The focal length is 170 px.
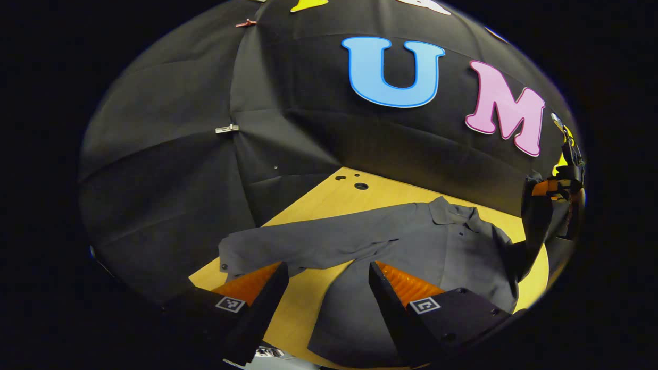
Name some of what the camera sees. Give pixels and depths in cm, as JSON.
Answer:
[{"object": "yellow wooden table", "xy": [330, 207], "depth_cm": 50.7}, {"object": "dark grey collared shirt", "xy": [415, 244], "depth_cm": 35.4}]

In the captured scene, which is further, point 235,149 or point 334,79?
point 235,149

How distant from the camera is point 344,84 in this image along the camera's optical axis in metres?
0.503

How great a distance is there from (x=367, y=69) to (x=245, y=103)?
49.9 cm

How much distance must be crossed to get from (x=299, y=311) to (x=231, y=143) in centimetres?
68.0

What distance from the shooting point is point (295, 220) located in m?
0.442

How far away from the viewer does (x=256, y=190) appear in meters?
0.718

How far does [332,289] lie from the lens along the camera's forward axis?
25.7 cm

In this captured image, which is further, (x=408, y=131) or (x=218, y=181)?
(x=218, y=181)

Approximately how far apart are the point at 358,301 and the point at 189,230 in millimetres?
658

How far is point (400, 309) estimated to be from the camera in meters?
0.068

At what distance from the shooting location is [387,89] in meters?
0.446

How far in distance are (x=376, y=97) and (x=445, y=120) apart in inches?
9.55

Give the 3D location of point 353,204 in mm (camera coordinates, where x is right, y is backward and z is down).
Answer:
(76, -524, 70)

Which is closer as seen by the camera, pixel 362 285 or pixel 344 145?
pixel 362 285

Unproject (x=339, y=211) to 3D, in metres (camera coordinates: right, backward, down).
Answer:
(0.030, -0.491, 0.087)

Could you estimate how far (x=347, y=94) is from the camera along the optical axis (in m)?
0.526

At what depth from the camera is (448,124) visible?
41.8 centimetres
